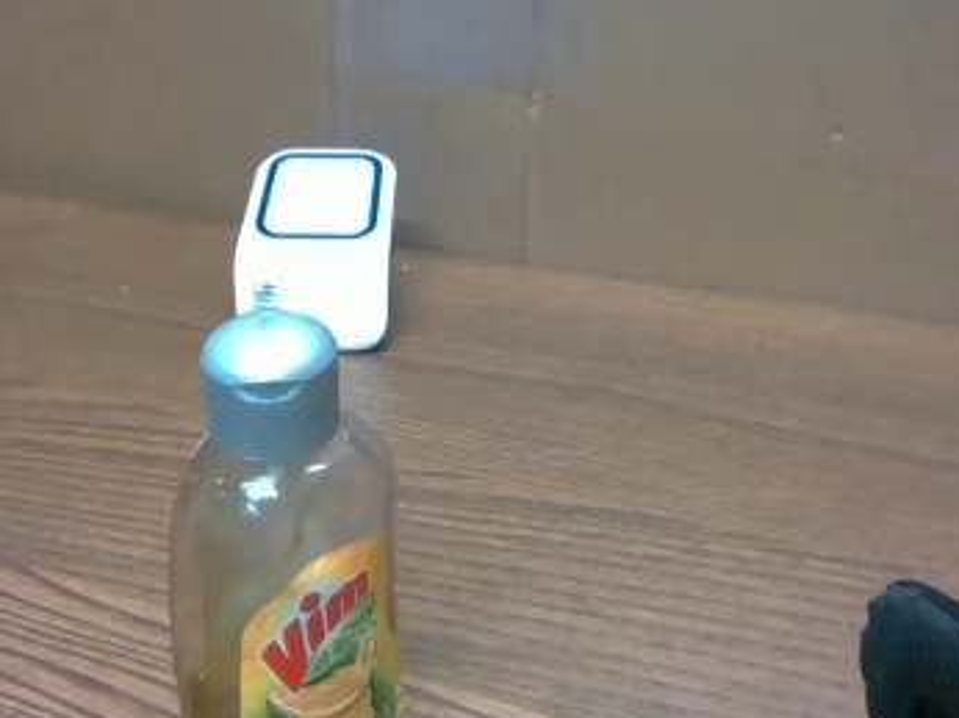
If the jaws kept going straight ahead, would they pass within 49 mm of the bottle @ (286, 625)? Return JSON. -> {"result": false}
